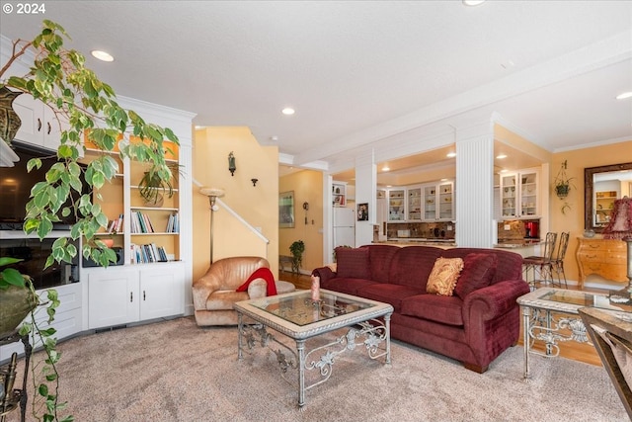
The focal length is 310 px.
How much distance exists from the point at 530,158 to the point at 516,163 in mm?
457

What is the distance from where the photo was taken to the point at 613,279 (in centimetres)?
513

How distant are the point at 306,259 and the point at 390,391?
5450 mm

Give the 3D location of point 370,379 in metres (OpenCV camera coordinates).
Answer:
(0.41, 1.28, 2.34)

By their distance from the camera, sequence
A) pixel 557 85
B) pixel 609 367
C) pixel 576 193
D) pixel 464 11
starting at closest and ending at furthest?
pixel 609 367
pixel 464 11
pixel 557 85
pixel 576 193

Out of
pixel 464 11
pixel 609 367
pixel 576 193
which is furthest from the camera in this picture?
pixel 576 193

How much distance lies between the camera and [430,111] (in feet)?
12.7

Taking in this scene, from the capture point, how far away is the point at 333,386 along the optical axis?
2256 millimetres

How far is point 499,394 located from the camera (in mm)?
2123

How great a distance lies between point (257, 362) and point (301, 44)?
8.93 feet

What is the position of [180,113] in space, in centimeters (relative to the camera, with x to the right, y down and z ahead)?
(-178, -128, 406)

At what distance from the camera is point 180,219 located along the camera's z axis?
413 cm

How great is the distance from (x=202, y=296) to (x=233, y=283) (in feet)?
1.70

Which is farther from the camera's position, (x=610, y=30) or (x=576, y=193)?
(x=576, y=193)

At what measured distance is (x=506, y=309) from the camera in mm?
2555

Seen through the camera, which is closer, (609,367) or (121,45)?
(609,367)

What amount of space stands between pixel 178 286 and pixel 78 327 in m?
1.07

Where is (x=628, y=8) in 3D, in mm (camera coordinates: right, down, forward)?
(2178, -1411, 2158)

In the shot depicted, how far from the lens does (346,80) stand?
3.22 meters

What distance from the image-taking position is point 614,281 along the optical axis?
17.0 ft

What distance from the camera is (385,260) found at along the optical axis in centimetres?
396

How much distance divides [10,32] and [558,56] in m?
4.60

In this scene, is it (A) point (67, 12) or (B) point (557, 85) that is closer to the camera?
(A) point (67, 12)
